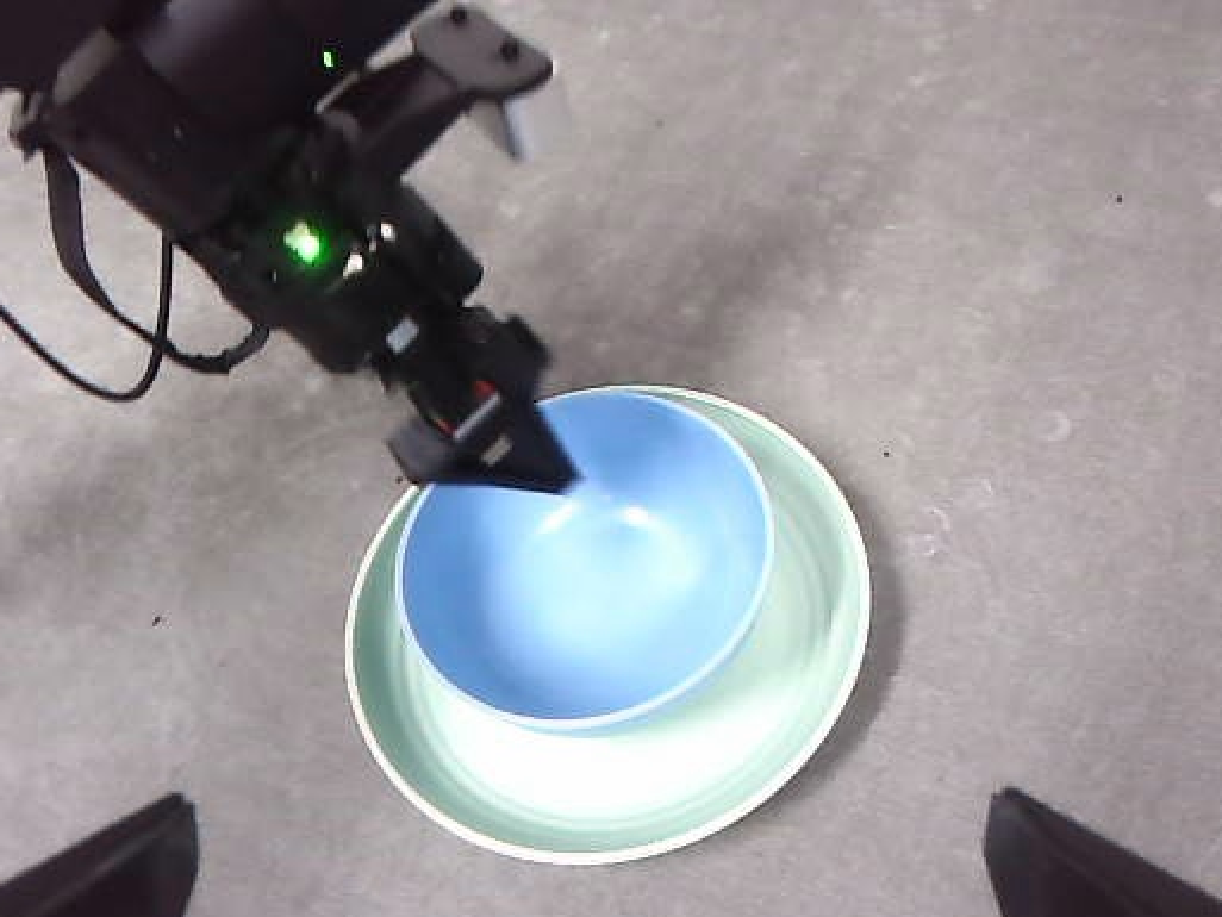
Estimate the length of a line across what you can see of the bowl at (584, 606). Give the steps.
Physical size ≈ 13.4 cm
Edges: (441, 676), (744, 452)
Size in pixels = sqrt((744 - 441)^2 + (676 - 452)^2) = 377 px
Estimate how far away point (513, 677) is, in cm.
40.3
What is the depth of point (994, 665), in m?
0.383
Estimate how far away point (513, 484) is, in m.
0.393
